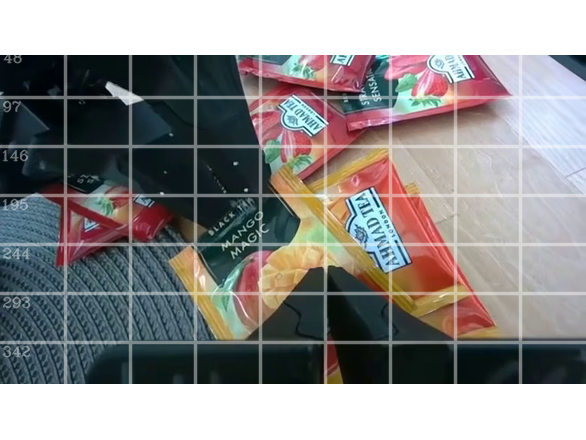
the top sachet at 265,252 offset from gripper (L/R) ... 22 mm to the left
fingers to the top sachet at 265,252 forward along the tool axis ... 13 mm
